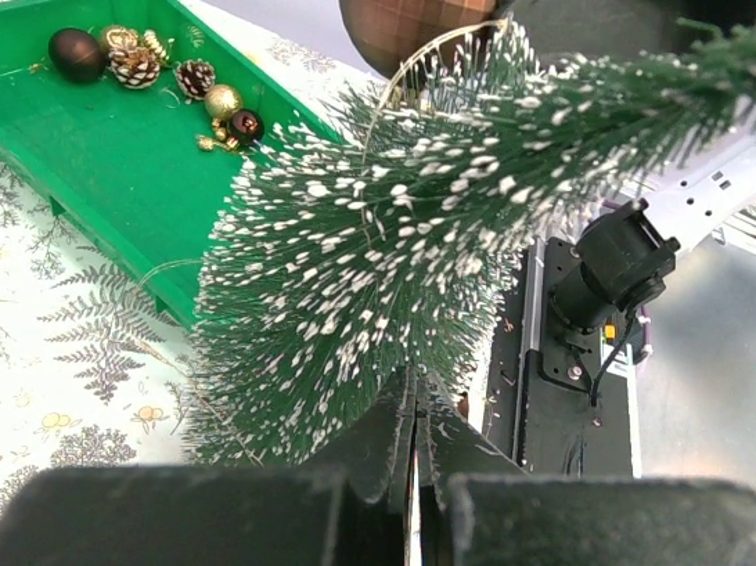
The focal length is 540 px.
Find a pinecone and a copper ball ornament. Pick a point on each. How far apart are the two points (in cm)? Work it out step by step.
Pinecone: at (135, 68), depth ≈ 53.3 cm
Copper ball ornament: at (76, 54), depth ≈ 50.9 cm
Gap in the image plane ≈ 4.2 cm
Depth gap = 53.3 − 50.9 = 2.4 cm
Distance = √(gap in the image plane² + depth gap²) = √(4.2² + 2.4²) = 4.8 cm
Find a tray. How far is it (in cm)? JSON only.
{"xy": [110, 151], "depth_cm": 50.7}
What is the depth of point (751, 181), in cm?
45.9
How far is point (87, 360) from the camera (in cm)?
40.5
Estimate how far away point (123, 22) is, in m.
0.57
